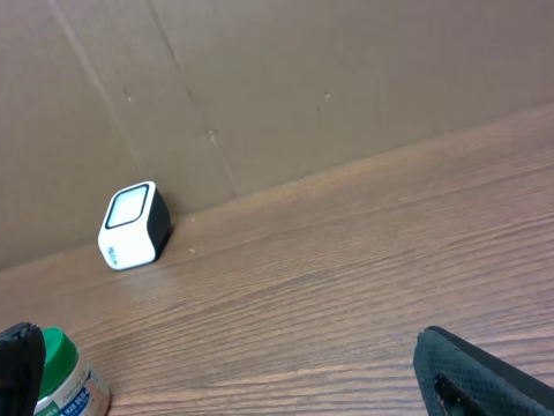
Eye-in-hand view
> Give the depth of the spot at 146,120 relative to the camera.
About 60.4 centimetres from the camera.
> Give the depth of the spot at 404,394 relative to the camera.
About 26.3 centimetres from the camera.
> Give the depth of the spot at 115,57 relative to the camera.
About 55.6 centimetres from the camera.
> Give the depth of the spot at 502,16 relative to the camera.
About 51.0 centimetres from the camera.
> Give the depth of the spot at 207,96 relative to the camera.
About 57.9 centimetres from the camera.
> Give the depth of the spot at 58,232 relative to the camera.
About 73.5 centimetres from the camera.
